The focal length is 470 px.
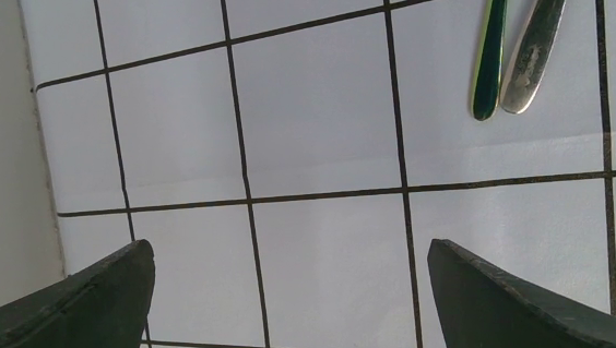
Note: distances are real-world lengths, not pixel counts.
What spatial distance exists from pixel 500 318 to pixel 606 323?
21 mm

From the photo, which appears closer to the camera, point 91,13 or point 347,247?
point 347,247

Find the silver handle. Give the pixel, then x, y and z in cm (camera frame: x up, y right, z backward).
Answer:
(542, 27), at (5.9, 9.5, -19.4)

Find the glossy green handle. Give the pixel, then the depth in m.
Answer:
(492, 27), 0.201 m

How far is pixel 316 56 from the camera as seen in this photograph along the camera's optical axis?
22.9 cm

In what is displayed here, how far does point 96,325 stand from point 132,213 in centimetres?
18.6

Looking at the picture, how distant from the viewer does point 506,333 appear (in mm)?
95

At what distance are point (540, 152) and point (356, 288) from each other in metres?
0.105

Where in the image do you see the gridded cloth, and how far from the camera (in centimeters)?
(321,116), 23.1 centimeters

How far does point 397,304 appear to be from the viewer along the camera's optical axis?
0.749 ft

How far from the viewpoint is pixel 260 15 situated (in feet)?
0.777

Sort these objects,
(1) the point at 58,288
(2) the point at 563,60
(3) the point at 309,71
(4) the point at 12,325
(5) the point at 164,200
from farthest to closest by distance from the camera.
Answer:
(5) the point at 164,200 > (3) the point at 309,71 > (2) the point at 563,60 > (1) the point at 58,288 > (4) the point at 12,325

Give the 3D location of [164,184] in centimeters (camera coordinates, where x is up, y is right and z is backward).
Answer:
(-0.6, -8.3, -26.9)

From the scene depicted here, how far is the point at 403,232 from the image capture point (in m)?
0.223

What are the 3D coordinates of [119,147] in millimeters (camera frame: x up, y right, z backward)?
(16, -113, -278)

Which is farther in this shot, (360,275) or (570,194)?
(360,275)

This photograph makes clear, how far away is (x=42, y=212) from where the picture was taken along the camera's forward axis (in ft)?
1.110

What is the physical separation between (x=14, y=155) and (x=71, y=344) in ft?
0.940

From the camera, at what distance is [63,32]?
28.2cm

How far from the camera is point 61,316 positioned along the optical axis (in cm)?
8.8
